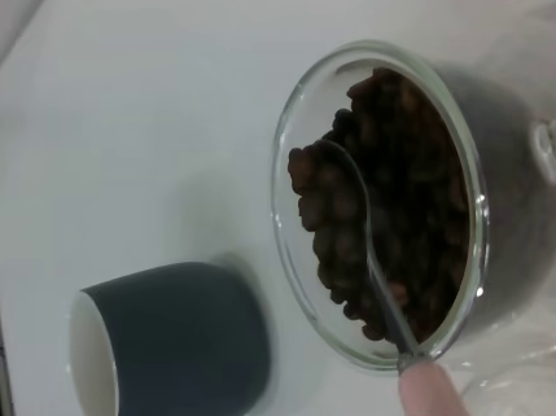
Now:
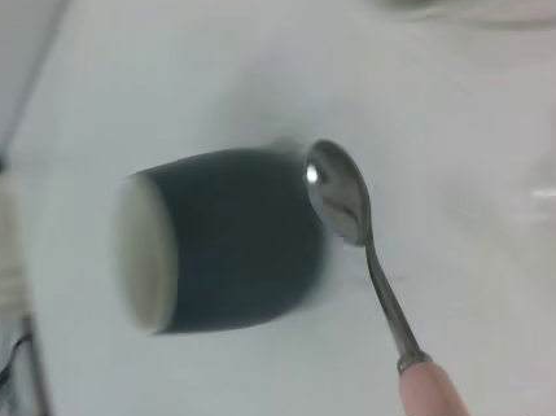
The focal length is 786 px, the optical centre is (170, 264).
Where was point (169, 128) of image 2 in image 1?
[135, 179]
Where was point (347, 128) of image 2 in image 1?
hidden
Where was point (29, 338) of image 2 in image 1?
out of view
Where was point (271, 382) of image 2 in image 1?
out of view
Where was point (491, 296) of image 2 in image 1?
out of view
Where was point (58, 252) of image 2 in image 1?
[22, 230]
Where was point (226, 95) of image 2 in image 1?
[191, 180]
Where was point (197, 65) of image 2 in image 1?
[167, 136]
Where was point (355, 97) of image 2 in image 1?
hidden
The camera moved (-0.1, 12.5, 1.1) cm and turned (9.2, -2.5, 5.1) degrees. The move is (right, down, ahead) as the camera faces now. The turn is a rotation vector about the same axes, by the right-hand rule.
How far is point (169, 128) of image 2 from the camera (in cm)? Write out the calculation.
Same point in image 1: (135, 179)
Lens distortion: small
Without the rotation = (135, 179) rotated by (-9.2, 2.5, -5.1) degrees = (168, 307)
Shift in y = 307 - 128 = 179 px
Pixels from centre = 307 - 264 = 43 px
Depth = (focal length · move down - pixels from centre · move ahead) / shift = (786 · 12.5 - 43 · 1.1) / 179 = (9825 - 47.3) / 179 = 9777.7 / 179 = 54.6 cm
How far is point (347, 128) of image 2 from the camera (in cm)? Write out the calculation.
Same point in image 1: hidden, so can't triangulate
Depth ≈ 37.2 cm
